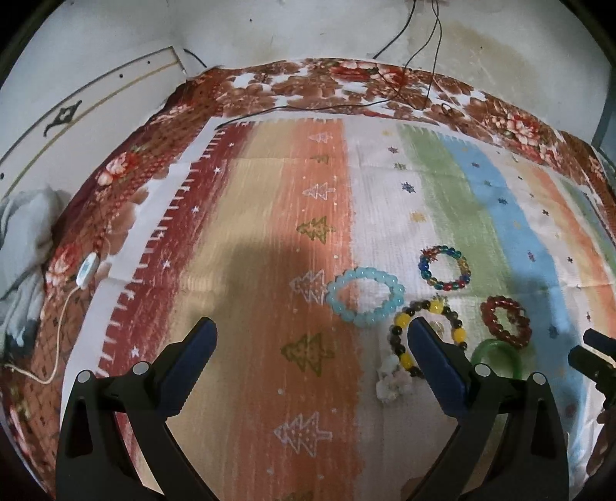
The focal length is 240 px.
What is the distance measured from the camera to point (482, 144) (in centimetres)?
44.4

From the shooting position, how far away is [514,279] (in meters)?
0.223

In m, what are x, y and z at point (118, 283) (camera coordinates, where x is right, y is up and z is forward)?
(-0.237, -0.035, 0.216)

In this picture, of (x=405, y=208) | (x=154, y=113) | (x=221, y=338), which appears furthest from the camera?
(x=154, y=113)

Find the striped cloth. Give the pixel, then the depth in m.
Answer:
(246, 239), 0.261 m

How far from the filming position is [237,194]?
30.8cm

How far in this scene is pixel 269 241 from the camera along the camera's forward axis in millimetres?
259

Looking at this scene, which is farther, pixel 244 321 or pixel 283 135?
pixel 283 135

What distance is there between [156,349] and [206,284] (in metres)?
0.086

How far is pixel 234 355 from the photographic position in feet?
0.597

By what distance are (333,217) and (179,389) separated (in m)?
0.242

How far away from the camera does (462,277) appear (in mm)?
229

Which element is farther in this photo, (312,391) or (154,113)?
(154,113)

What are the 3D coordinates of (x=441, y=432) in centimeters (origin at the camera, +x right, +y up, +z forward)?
(11.0, -15.0, 13.6)

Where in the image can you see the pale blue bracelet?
(365, 297)

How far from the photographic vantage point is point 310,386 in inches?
6.59

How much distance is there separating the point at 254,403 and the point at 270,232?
18.0 centimetres

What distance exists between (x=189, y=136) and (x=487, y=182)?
0.618 m

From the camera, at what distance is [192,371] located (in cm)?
8.0
